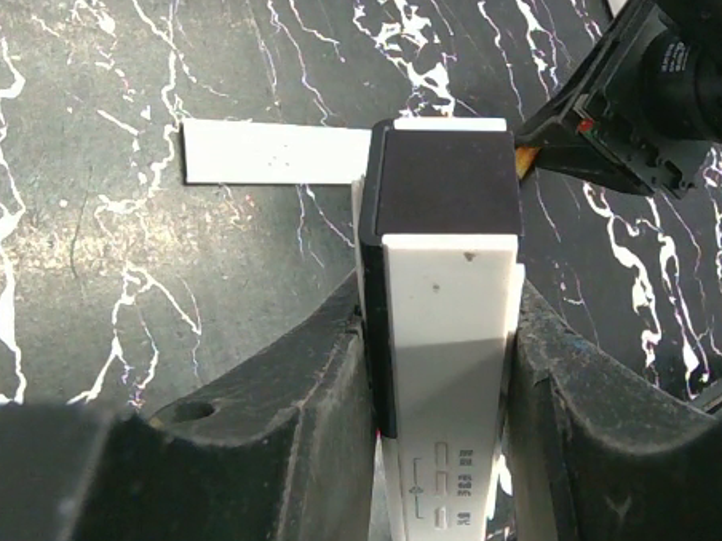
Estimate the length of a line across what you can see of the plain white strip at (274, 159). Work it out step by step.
True size ≈ 2.9 cm
Edge pixels: (274, 184), (276, 125)
Size in the image = √((276 - 274)² + (184 - 125)²) = 59 px
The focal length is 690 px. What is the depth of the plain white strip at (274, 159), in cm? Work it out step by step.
Distance = focal length × true size / size in the image = 690 × 2.9 / 59 = 33.9 cm
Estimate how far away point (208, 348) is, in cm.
29.0
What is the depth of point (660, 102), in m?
0.323
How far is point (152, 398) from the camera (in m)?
0.273
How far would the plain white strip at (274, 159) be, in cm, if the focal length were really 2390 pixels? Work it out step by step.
Distance = focal length × true size / size in the image = 2390 × 2.9 / 59 = 117.5 cm
